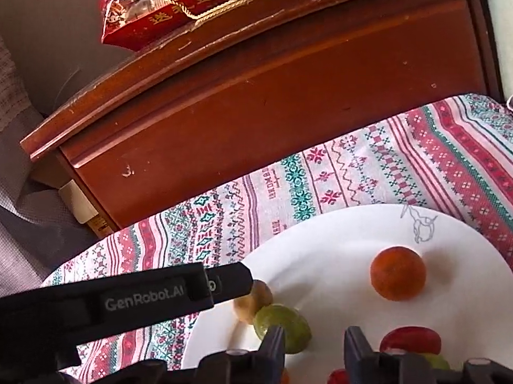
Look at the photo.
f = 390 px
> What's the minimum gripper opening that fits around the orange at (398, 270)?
0.031 metres
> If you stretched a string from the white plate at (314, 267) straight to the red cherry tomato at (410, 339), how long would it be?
0.101 metres
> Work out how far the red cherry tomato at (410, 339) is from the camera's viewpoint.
0.183 metres
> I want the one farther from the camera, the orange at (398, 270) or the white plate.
The white plate
